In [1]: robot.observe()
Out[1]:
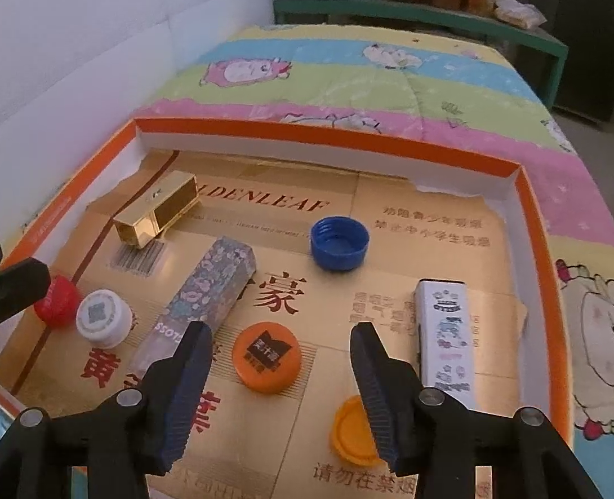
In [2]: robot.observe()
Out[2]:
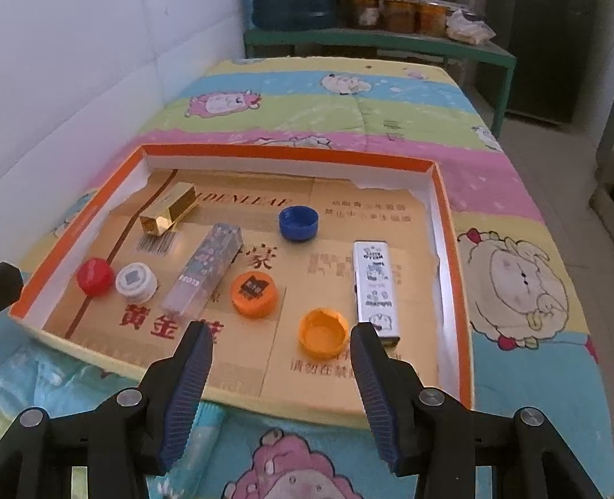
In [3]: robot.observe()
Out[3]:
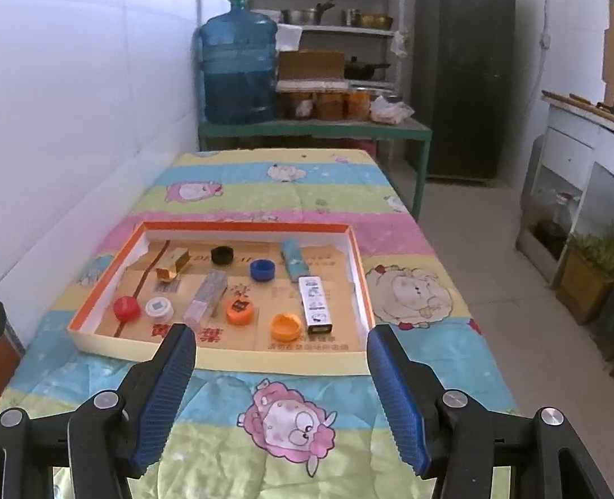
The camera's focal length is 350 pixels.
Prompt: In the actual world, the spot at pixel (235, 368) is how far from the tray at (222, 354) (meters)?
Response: approx. 0.020 meters

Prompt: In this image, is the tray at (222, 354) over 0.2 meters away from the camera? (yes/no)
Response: yes

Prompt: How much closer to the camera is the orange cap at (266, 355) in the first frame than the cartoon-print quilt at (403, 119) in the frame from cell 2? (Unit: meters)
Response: 0.294 meters

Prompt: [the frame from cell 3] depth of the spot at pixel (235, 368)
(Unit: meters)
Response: approx. 0.292 meters

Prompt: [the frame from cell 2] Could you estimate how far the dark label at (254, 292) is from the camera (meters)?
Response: approx. 0.218 meters

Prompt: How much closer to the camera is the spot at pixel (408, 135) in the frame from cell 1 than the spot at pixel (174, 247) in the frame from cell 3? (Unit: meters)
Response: 0.187 meters

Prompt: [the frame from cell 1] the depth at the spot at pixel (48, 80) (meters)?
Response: approx. 0.223 meters

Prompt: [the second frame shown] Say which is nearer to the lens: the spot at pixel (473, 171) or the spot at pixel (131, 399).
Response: the spot at pixel (131, 399)

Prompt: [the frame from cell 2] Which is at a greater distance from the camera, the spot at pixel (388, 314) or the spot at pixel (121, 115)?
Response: the spot at pixel (121, 115)

